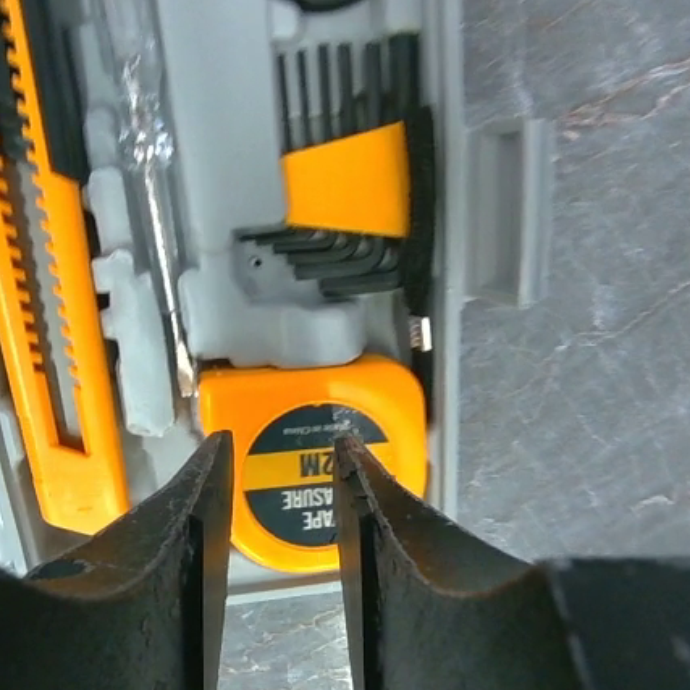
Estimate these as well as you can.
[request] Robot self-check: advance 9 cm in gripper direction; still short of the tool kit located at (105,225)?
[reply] No.
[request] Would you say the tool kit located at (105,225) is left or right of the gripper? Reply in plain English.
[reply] Horizontally, the tool kit located at (105,225) is offset from the gripper to the left.
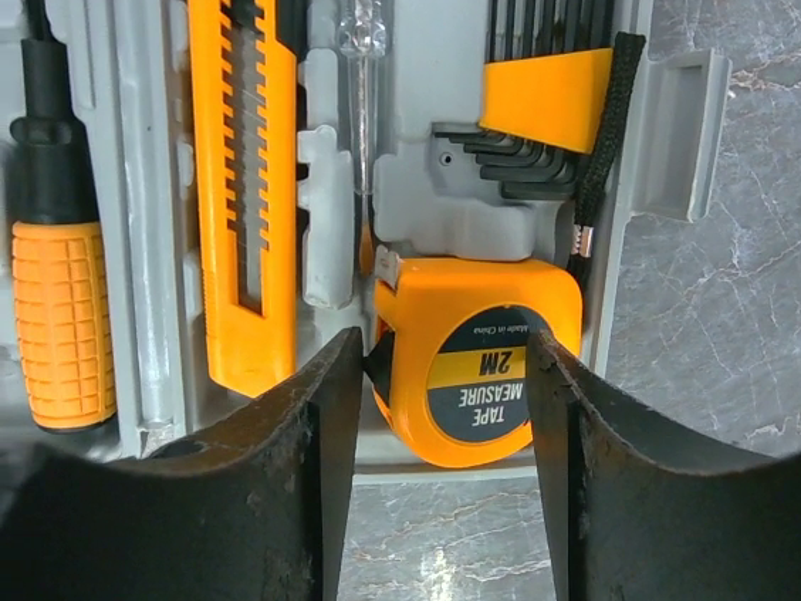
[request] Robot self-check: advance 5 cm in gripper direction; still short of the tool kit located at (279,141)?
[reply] No.
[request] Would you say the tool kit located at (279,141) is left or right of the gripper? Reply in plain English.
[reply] Horizontally, the tool kit located at (279,141) is offset from the gripper to the left.
